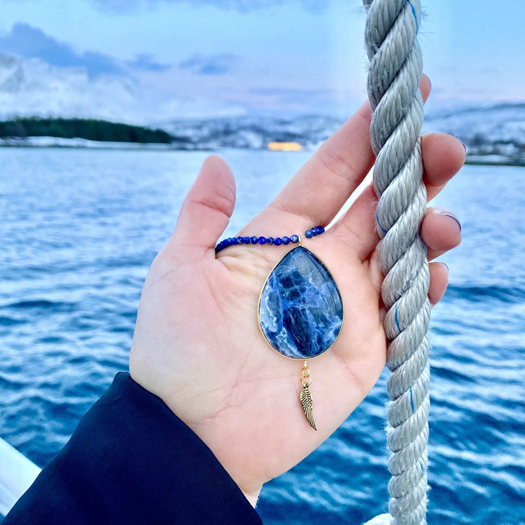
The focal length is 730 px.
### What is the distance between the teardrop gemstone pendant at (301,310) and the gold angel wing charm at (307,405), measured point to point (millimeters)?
36

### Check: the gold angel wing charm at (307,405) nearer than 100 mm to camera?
no

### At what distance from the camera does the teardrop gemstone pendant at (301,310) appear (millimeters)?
284

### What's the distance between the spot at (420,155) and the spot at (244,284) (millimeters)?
86

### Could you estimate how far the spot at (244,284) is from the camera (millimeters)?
292

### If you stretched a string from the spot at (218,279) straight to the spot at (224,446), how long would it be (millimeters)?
64

